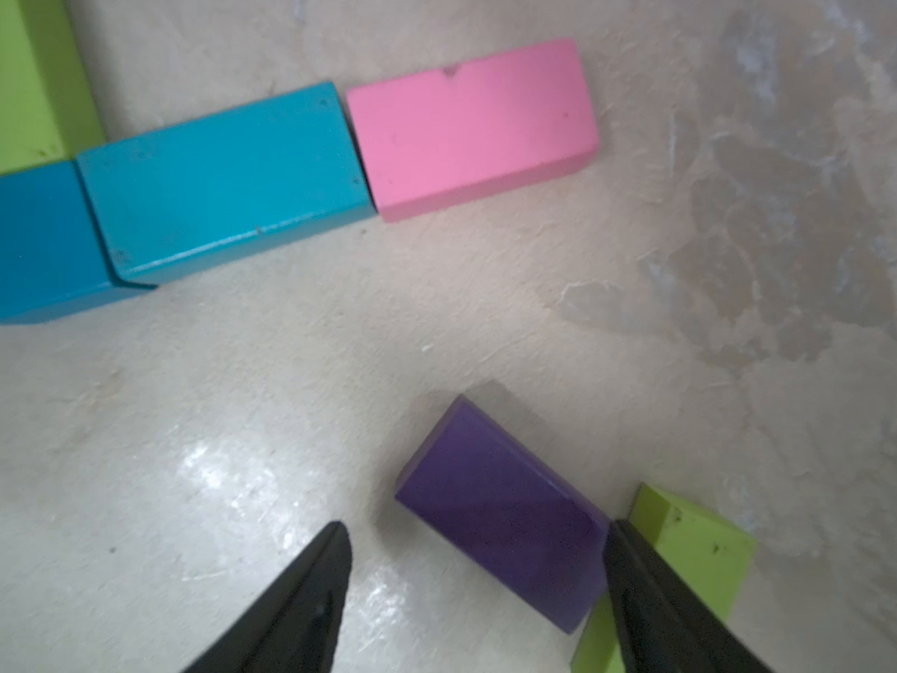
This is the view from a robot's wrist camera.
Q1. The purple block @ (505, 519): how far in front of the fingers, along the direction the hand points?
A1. ~0.6 centimetres

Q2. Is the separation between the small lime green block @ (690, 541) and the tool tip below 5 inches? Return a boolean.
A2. true

